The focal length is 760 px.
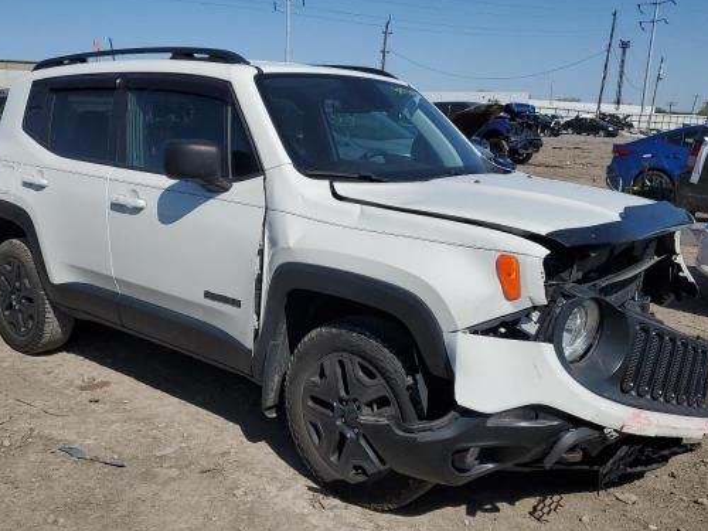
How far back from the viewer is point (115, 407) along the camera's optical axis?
14.4 feet

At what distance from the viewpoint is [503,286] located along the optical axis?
8.89 feet

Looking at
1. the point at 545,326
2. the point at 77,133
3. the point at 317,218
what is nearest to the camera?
the point at 545,326

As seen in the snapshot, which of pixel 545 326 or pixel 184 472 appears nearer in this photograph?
pixel 545 326

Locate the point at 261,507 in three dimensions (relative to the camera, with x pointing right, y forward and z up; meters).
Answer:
(-0.41, 3.33, -1.07)

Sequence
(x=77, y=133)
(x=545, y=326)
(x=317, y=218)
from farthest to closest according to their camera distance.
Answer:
(x=77, y=133)
(x=317, y=218)
(x=545, y=326)

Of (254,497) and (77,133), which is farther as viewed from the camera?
(77,133)

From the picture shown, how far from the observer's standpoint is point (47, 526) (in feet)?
10.3

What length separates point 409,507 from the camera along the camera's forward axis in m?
3.35

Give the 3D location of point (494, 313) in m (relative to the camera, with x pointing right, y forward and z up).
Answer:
(0.50, 2.73, -0.17)

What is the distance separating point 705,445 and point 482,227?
7.09 feet

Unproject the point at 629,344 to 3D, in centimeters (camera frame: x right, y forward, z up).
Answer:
(103, 286, -30)

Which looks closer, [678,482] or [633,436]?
[633,436]

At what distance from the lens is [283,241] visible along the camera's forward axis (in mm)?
3321

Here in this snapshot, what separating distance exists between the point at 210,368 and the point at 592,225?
295cm

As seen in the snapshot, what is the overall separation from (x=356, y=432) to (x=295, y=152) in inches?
51.2

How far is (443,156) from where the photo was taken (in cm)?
416

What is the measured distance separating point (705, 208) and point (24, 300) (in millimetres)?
8755

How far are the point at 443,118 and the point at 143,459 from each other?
258 centimetres

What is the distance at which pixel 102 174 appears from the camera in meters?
4.24

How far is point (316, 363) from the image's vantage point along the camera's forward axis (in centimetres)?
325

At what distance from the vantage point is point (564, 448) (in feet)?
9.03

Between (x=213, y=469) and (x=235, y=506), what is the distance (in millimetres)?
374
